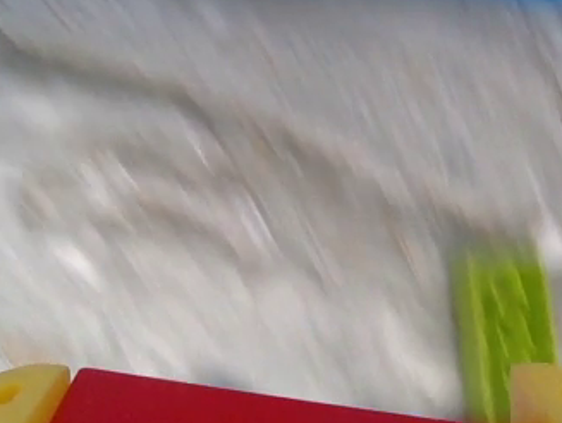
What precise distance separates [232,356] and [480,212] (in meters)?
0.122

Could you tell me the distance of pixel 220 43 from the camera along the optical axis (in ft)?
0.930

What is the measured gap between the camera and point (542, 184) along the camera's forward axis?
0.301 m

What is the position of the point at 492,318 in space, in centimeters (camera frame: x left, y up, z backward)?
(-8.2, -4.1, -26.7)

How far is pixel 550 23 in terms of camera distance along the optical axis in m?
0.315

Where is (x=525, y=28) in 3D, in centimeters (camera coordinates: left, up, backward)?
(-11.5, 8.7, -31.2)

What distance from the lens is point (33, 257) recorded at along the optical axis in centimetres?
25.8

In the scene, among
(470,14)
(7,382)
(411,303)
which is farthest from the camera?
(470,14)

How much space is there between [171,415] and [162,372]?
0.175m

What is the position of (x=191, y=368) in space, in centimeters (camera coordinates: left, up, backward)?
(3.4, -5.9, -26.3)

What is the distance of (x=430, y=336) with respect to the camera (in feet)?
0.924

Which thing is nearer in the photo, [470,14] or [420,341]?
[420,341]

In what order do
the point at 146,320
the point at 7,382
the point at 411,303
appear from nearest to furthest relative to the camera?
the point at 7,382, the point at 146,320, the point at 411,303

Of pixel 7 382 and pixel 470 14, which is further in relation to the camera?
pixel 470 14

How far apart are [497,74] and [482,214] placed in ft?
0.216

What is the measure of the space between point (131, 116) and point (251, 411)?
0.197m

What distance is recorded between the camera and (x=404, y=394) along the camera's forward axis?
0.905ft

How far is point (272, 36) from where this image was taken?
288mm

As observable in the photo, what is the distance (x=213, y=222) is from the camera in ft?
0.893

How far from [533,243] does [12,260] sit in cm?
21.5

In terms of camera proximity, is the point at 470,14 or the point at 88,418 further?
the point at 470,14

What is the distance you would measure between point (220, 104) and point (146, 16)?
0.161 ft

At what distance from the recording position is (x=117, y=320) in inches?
10.25
